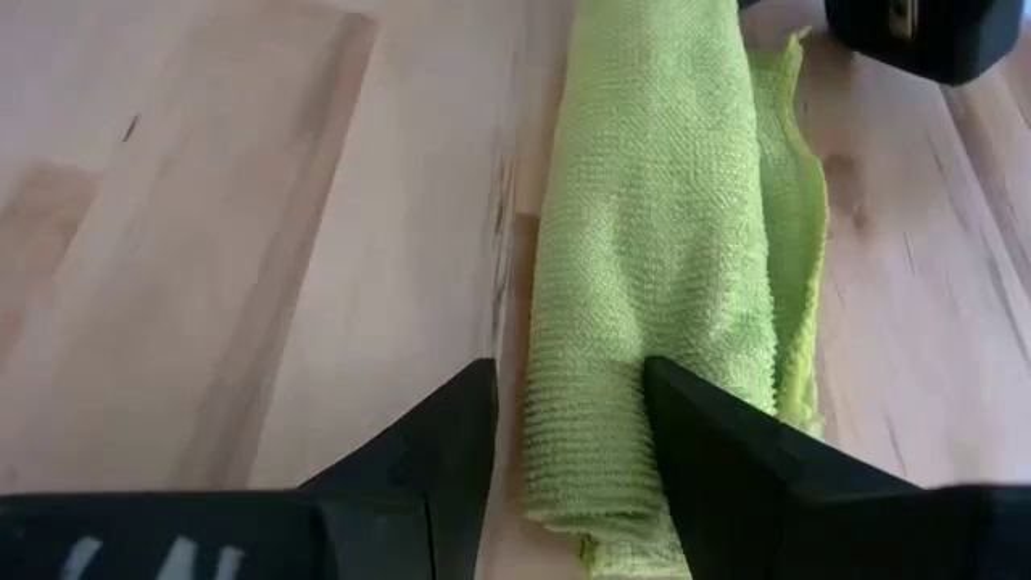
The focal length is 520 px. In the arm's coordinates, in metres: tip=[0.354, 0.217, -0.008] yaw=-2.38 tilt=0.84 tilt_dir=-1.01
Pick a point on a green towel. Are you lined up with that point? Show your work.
Green towel: at (685, 216)
Where the gripper would land if it went straight down: (571, 380)
Gap right in the image ≈ 0.022 m
Gap up in the image ≈ 0.034 m
Image right, in the arm's axes = (cos(yaw), sin(yaw)) = (cos(-2.38), sin(-2.38)) = (-0.724, -0.690)
Image up, in the arm's axes = (-sin(yaw), cos(yaw)) = (0.690, -0.724)
Move = gap right · image right + gap up · image up = 0.022 · (-0.724, -0.690) + 0.034 · (0.690, -0.724) = (0.008, -0.040) m
Target = tip + move = (0.354, 0.217) + (0.008, -0.040) = (0.362, 0.177) m
Length of the move = √(0.008² + (-0.040)²) = 0.041 m
Lined up (within 0.02 m)? 0.041 ≥ 0.02, so no
